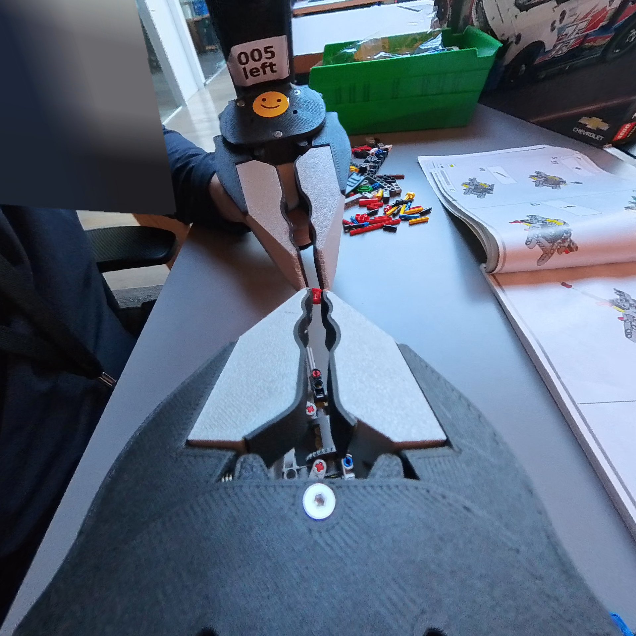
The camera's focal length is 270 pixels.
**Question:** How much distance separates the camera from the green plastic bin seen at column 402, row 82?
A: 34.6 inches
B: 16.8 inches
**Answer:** B

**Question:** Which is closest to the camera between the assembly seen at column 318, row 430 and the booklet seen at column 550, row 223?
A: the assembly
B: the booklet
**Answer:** A

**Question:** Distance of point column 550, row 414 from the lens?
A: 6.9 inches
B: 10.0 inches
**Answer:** A

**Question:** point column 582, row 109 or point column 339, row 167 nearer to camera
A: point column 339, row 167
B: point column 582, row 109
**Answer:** A

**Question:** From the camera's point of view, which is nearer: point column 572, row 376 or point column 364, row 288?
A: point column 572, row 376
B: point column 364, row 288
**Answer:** A

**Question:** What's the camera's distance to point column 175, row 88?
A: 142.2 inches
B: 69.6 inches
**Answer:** A

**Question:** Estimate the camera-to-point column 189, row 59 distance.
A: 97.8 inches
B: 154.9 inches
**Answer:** B

